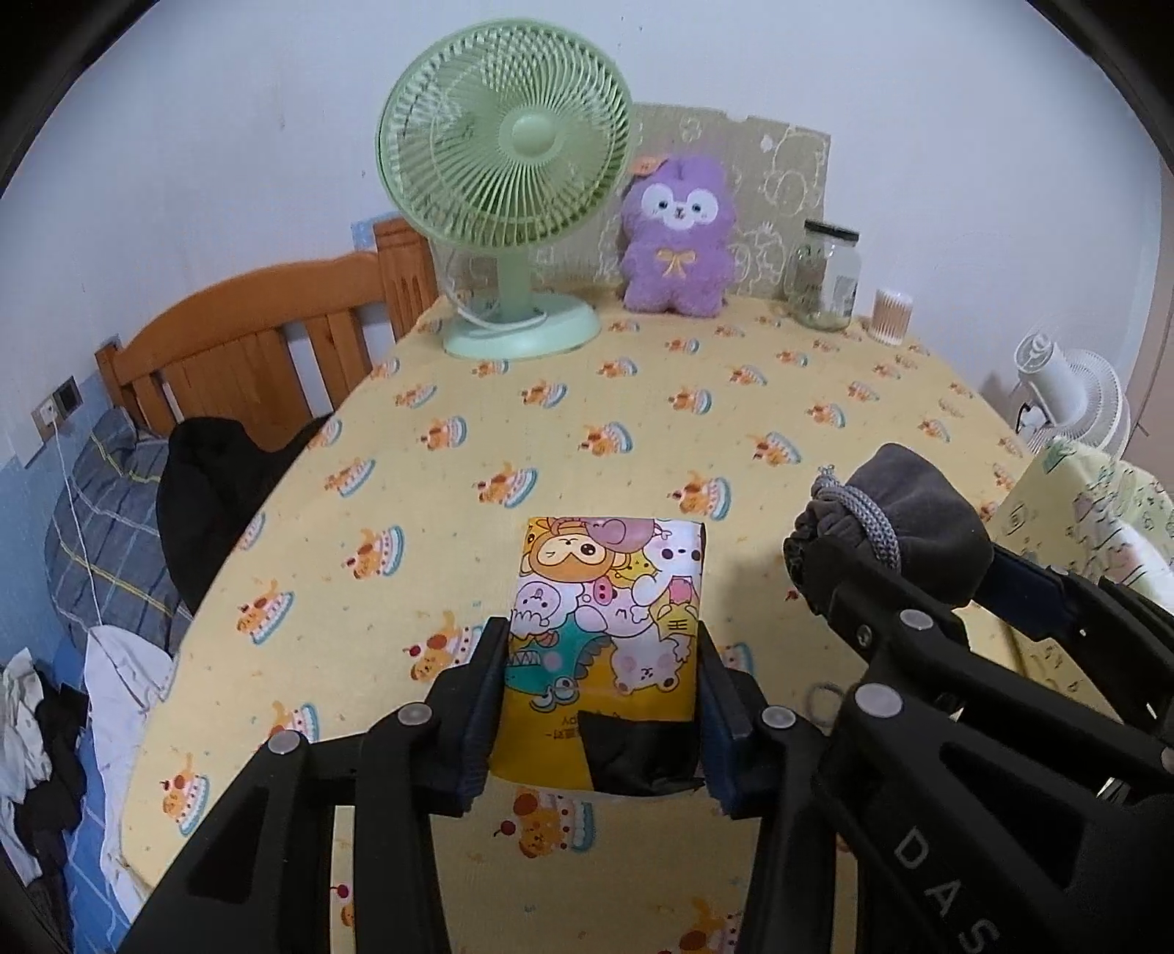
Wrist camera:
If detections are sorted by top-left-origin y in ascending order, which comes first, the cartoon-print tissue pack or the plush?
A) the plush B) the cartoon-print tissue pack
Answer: A) the plush
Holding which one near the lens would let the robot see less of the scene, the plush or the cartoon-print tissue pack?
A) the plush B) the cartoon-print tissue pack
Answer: A) the plush
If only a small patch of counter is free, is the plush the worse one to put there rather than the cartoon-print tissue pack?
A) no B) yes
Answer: B) yes
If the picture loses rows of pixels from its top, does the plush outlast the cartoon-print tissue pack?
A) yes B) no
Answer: B) no
